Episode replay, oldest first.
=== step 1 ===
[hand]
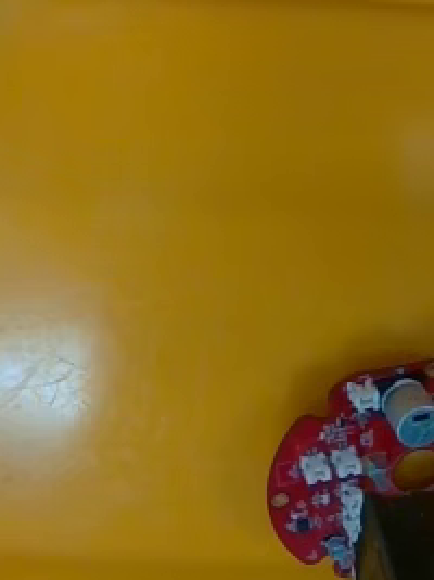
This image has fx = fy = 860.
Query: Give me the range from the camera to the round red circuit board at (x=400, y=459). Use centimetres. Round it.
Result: Estimated at 31 cm.
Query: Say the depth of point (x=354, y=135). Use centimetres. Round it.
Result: Approximately 26 cm.
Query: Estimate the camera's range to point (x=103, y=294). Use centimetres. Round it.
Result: Estimated at 28 cm.
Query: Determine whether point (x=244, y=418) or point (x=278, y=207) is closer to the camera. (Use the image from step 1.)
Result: Point (x=278, y=207), I think.
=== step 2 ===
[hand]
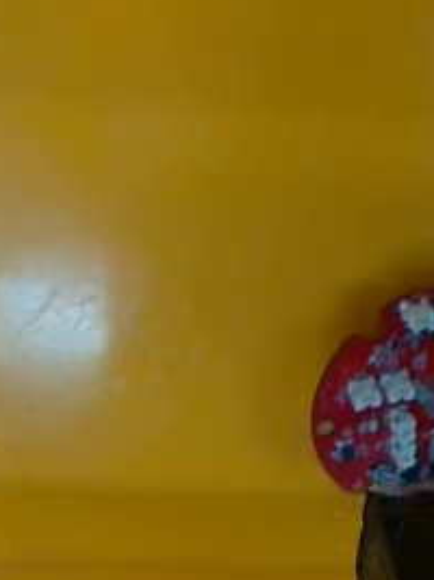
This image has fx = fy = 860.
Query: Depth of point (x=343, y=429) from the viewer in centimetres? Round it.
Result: Approximately 29 cm.
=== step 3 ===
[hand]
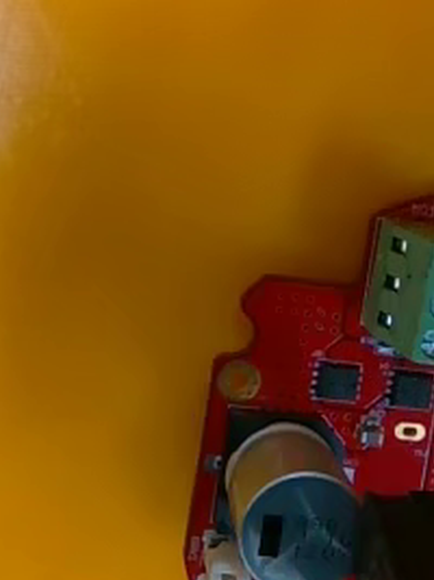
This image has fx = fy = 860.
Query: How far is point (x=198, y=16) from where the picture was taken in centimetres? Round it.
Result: Maybe 11 cm.
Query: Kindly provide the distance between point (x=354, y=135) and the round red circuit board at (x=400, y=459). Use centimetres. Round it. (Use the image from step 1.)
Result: I'd say 11 cm.
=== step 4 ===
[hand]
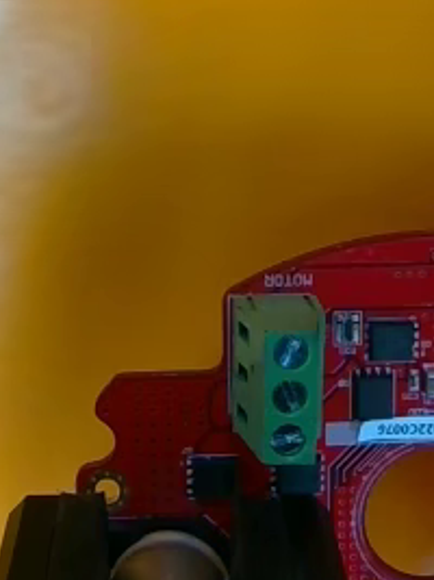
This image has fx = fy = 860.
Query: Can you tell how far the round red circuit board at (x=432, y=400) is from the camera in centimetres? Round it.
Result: Close to 11 cm.
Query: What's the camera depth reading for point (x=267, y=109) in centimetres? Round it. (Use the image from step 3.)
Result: That's 11 cm.
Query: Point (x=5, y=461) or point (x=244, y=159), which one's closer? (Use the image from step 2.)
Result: Looks like point (x=244, y=159).
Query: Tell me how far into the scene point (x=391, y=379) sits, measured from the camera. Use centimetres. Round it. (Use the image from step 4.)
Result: The camera is 11 cm from point (x=391, y=379).
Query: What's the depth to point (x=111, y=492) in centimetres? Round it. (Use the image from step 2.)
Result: It's about 32 cm away.
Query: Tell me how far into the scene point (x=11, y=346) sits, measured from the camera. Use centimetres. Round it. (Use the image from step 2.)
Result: That's 28 cm.
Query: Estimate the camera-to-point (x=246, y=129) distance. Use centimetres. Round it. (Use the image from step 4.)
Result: 12 cm.
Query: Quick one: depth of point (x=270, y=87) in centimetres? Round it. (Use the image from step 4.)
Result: Depth: 12 cm.
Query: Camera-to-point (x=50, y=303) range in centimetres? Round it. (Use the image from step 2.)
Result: About 27 cm.
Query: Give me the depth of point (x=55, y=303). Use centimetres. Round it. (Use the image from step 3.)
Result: Depth: 12 cm.
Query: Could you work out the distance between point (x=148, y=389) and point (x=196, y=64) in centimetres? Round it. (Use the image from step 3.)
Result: I'd say 5 cm.
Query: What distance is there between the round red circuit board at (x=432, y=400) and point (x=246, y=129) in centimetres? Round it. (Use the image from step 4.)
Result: Estimated: 4 cm.
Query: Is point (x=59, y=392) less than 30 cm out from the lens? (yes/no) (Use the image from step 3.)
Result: yes
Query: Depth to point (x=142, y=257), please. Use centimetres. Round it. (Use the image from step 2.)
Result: Around 26 cm.
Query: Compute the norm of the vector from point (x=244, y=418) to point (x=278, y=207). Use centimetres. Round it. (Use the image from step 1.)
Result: 8 cm
